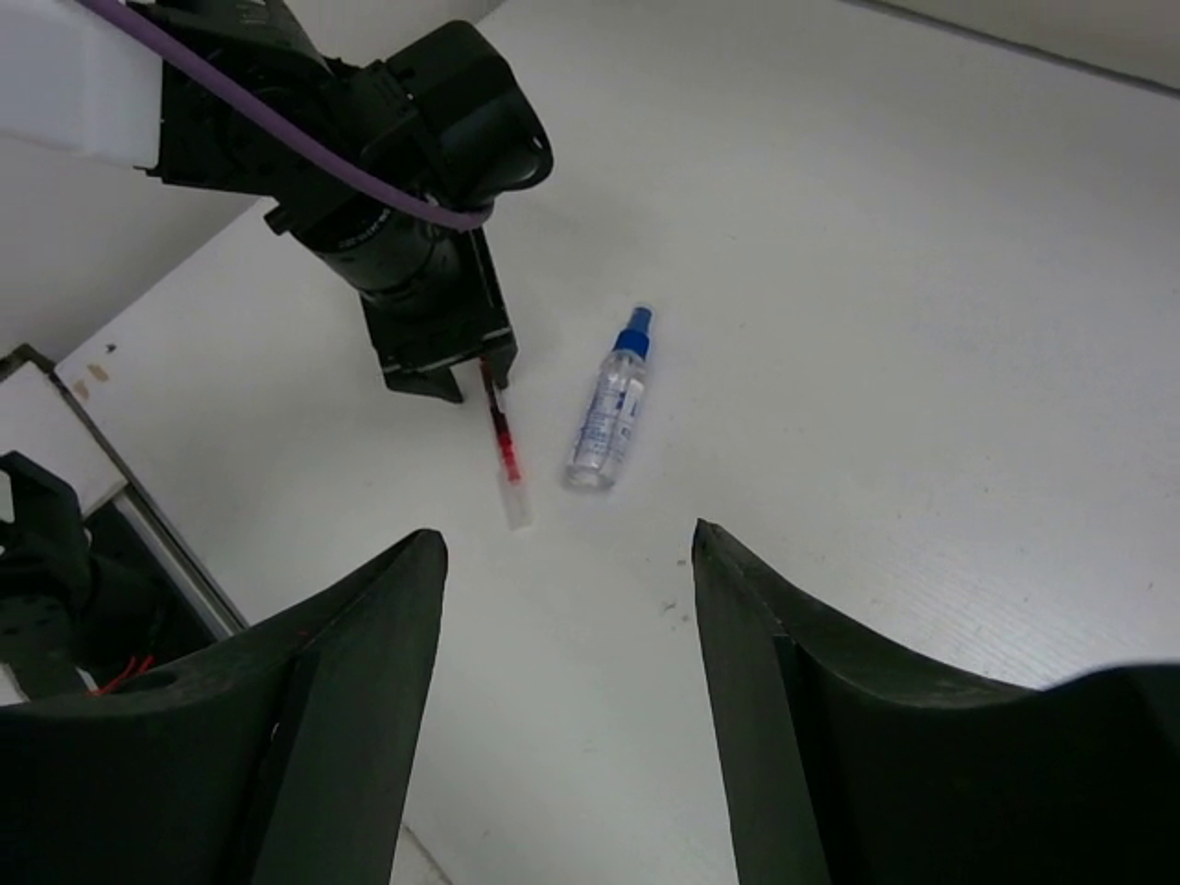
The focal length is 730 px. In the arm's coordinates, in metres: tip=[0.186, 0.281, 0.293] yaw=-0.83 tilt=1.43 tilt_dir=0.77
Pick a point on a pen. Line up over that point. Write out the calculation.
Pen: pixel (502, 452)
Where the gripper would land: (691, 756)
Error right in the image ~ -0.110 m
Error up in the image ~ 0.190 m
Image right, in the arm's axes = (cos(yaw), sin(yaw)) = (cos(-0.83), sin(-0.83)) = (0.675, -0.738)
Image up, in the arm's axes = (-sin(yaw), cos(yaw)) = (0.738, 0.675)
Move = error right * image right + error up * image up = -0.110 * (0.675, -0.738) + 0.190 * (0.738, 0.675) = (0.066, 0.209) m
Goal = tip + move = (0.186, 0.281) + (0.066, 0.209) = (0.252, 0.490) m
Distance to move = sqrt(0.066**2 + 0.209**2) = 0.219 m
Lined up before the move (within 0.02 m)? 0.219 >= 0.02, so no
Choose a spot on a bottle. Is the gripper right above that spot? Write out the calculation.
Bottle: pixel (609, 408)
Where the gripper would land: (691, 756)
Error right in the image ~ -0.034 m
Error up in the image ~ 0.202 m
Image right, in the arm's axes = (cos(yaw), sin(yaw)) = (cos(-0.83), sin(-0.83)) = (0.675, -0.738)
Image up, in the arm's axes = (-sin(yaw), cos(yaw)) = (0.738, 0.675)
Move = error right * image right + error up * image up = -0.034 * (0.675, -0.738) + 0.202 * (0.738, 0.675) = (0.126, 0.161) m
Goal = tip + move = (0.186, 0.281) + (0.126, 0.161) = (0.312, 0.442) m
Distance to move = sqrt(0.126**2 + 0.161**2) = 0.204 m
Lined up (within 0.02 m)? 0.204 >= 0.02, so no
